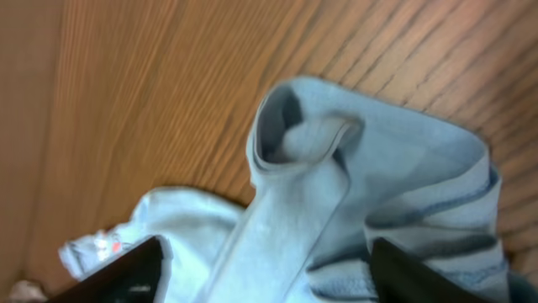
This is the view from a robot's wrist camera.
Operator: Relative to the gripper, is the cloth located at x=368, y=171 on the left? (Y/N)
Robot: N.
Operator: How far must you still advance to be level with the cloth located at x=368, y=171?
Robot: 5.2cm.
